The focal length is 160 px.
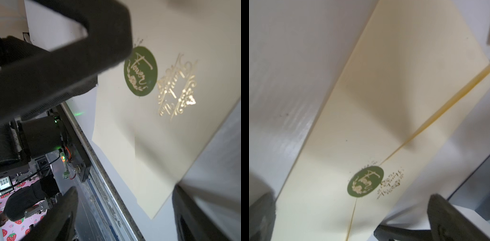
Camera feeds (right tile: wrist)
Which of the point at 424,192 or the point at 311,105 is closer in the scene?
the point at 311,105

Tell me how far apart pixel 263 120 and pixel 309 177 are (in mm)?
48

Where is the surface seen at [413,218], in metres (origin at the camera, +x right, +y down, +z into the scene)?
(0.058, 0.124, 0.230)

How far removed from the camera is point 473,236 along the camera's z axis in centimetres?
7.1

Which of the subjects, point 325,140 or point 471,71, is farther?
point 471,71

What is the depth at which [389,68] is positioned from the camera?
8.8 centimetres

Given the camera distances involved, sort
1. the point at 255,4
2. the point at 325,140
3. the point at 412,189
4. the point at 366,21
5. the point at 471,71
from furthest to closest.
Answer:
1. the point at 412,189
2. the point at 471,71
3. the point at 325,140
4. the point at 366,21
5. the point at 255,4

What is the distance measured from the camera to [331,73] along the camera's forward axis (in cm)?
7.5

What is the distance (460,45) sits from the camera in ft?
0.34

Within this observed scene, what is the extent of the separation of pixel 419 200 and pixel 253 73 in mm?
215

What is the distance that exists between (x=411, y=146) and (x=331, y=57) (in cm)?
9.9

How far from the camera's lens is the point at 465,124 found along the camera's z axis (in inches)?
6.29

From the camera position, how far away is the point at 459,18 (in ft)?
0.31

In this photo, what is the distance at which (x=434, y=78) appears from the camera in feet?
0.35

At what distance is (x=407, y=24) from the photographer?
8.0cm

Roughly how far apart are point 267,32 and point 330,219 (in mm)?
139

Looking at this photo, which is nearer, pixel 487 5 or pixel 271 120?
pixel 271 120

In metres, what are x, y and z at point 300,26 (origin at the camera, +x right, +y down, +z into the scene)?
(-0.028, -0.035, 0.060)

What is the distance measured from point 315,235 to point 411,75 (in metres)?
0.15

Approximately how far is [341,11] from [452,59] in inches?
3.03

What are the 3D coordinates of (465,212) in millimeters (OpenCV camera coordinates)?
(157, 143, 293)

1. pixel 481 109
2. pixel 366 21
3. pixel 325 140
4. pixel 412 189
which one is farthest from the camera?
pixel 412 189

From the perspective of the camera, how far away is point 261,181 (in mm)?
87
